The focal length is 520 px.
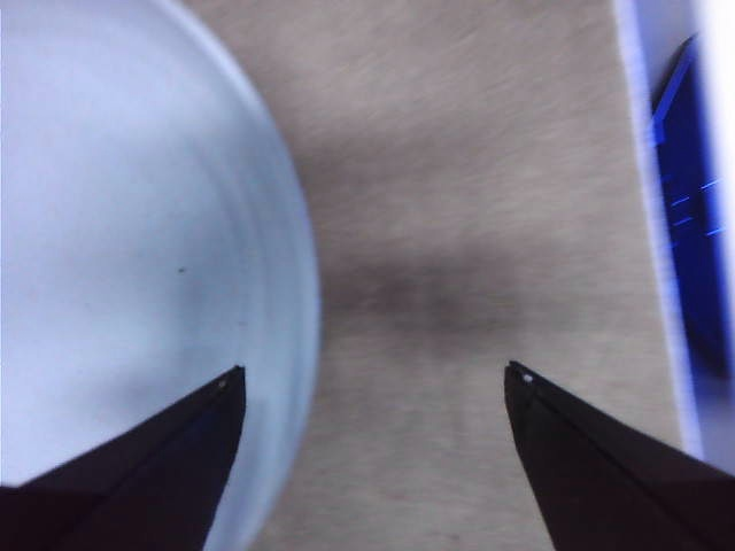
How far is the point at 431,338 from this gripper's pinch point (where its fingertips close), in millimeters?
151

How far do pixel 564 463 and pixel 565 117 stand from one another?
0.613 ft

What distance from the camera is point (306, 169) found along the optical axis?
304 millimetres

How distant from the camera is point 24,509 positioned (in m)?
0.060

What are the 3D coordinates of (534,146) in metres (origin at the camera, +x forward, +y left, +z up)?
(0.250, -0.076, 0.062)

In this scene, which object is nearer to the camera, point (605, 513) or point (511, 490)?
point (605, 513)

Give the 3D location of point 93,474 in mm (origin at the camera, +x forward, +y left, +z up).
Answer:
(81, 44, -31)

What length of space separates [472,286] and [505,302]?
0.019 meters

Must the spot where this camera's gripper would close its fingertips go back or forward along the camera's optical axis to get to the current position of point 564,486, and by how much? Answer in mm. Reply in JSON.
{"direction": "back", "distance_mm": 31}

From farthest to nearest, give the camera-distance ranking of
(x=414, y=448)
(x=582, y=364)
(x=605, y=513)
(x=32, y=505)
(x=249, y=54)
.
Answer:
(x=249, y=54) → (x=414, y=448) → (x=582, y=364) → (x=605, y=513) → (x=32, y=505)

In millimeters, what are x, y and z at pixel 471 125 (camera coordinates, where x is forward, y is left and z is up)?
(262, -48, 76)

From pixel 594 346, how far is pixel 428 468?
111mm

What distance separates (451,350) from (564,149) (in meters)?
0.114

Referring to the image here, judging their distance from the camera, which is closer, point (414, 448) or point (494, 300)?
point (494, 300)

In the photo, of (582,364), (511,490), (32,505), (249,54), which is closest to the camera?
(32,505)

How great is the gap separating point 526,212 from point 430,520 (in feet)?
0.580

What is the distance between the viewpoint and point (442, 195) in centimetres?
27.2

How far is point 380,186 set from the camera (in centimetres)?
28.6

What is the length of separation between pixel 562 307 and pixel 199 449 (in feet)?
0.638

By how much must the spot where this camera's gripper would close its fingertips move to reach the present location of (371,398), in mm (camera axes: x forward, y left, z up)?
(168, 3, -44)

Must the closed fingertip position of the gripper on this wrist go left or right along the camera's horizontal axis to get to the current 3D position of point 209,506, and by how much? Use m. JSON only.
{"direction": "left", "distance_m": 0.035}

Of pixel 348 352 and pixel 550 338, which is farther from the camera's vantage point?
pixel 348 352

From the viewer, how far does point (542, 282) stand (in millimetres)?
254

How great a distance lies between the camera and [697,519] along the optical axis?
6.7 centimetres

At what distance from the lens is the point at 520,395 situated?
0.120 metres

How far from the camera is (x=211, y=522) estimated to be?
10.9 cm

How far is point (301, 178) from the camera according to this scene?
0.305 metres
